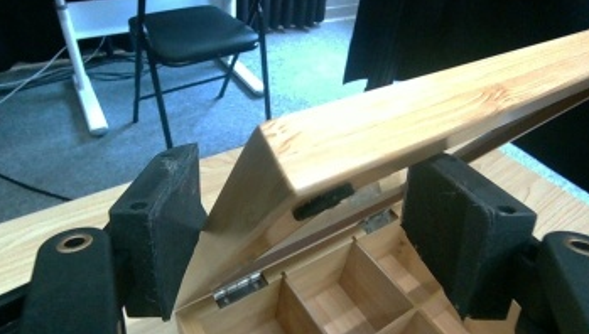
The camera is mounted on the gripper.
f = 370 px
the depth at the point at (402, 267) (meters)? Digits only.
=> 0.371
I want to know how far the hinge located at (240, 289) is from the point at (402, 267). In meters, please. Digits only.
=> 0.183
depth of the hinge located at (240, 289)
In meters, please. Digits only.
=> 0.260
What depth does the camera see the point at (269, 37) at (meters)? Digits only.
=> 2.252
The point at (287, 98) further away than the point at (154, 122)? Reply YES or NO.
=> YES.
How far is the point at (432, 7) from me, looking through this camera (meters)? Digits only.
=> 1.390
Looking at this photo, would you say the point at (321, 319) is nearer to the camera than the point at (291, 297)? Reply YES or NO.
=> NO.
